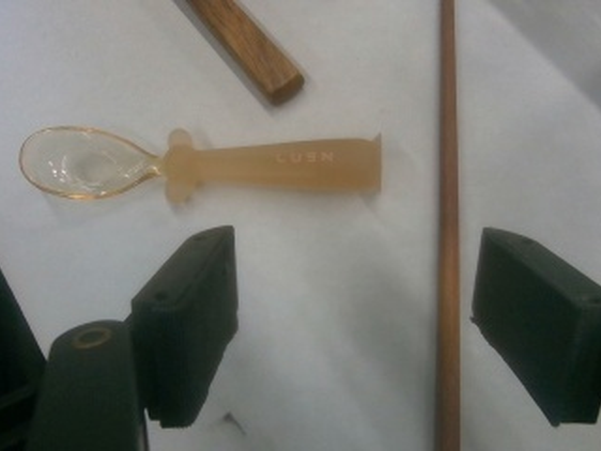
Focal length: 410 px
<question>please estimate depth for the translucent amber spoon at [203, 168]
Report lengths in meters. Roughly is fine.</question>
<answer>about 0.15 meters</answer>
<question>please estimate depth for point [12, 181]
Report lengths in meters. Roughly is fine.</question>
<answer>about 0.17 meters</answer>
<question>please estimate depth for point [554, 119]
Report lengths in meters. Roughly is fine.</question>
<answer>about 0.15 meters</answer>
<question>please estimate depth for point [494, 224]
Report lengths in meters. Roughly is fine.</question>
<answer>about 0.14 meters</answer>
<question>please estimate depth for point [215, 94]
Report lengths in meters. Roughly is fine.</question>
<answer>about 0.17 meters</answer>
